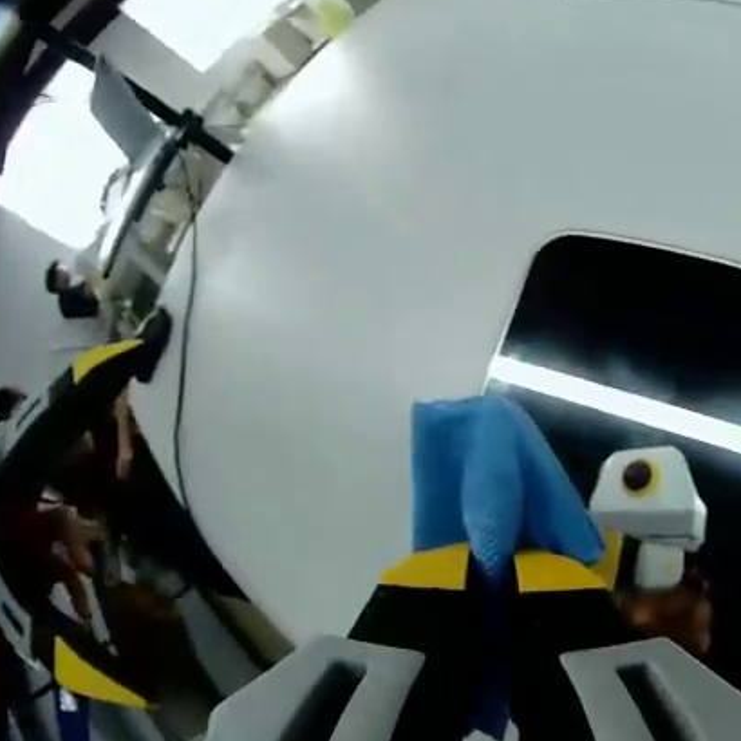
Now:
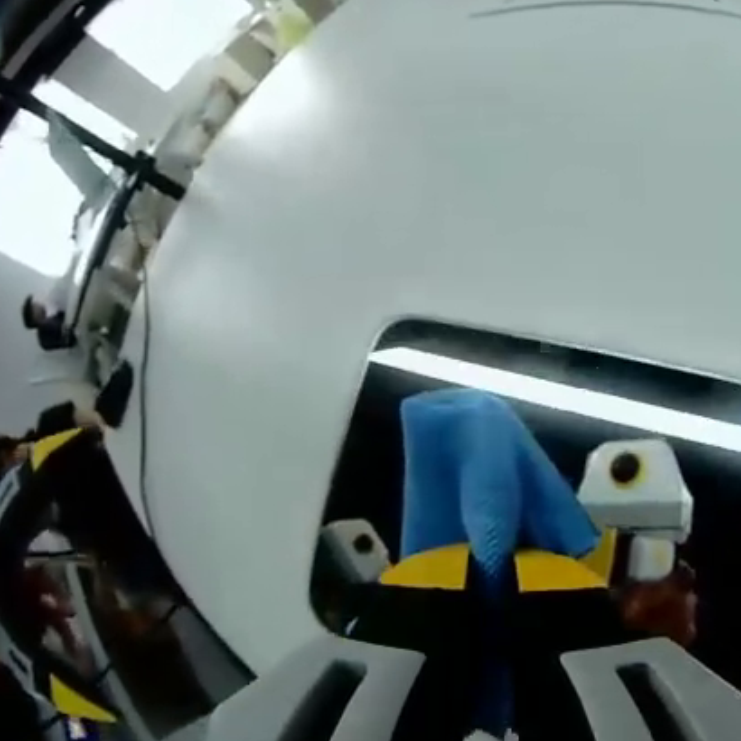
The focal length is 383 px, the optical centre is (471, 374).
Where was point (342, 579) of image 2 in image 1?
hidden
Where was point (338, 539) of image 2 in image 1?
hidden
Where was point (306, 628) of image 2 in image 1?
hidden
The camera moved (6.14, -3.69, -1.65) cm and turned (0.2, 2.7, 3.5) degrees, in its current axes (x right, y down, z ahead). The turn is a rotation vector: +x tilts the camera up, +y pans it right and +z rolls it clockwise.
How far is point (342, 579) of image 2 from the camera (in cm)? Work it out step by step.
Match in image 1: hidden, so can't triangulate
Depth ≈ 15.4 cm
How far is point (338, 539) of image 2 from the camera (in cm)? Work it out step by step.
Match in image 1: hidden, so can't triangulate
Depth ≈ 16.0 cm
